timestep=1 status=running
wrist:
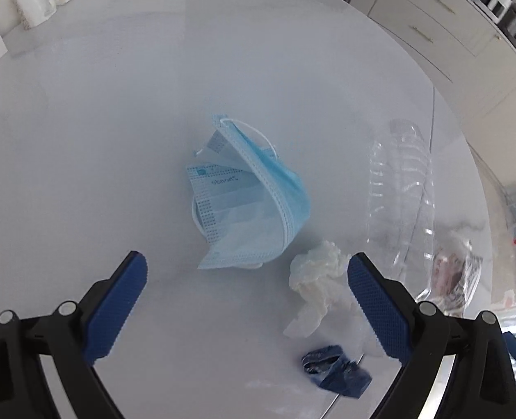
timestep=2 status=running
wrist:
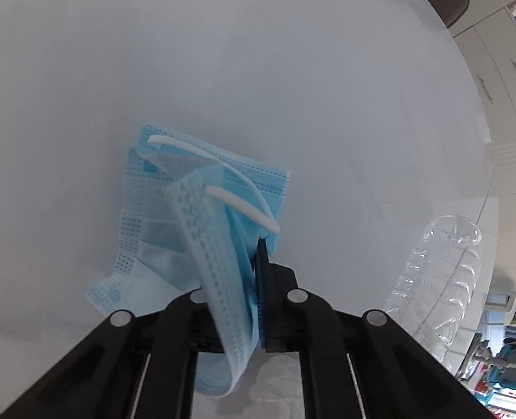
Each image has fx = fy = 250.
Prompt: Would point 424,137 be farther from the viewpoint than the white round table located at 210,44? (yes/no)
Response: Yes.

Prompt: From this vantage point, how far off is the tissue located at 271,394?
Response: It's roughly 14.1cm from the lens.

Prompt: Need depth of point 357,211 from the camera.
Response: Maybe 16.8cm.

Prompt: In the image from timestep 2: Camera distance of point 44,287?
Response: Approximately 10.1cm.

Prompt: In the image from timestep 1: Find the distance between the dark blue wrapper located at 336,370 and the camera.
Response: About 16.9cm from the camera.

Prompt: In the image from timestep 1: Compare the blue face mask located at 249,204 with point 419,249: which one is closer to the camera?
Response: the blue face mask located at 249,204

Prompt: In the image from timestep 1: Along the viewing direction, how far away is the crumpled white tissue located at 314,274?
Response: That's 17.8cm.

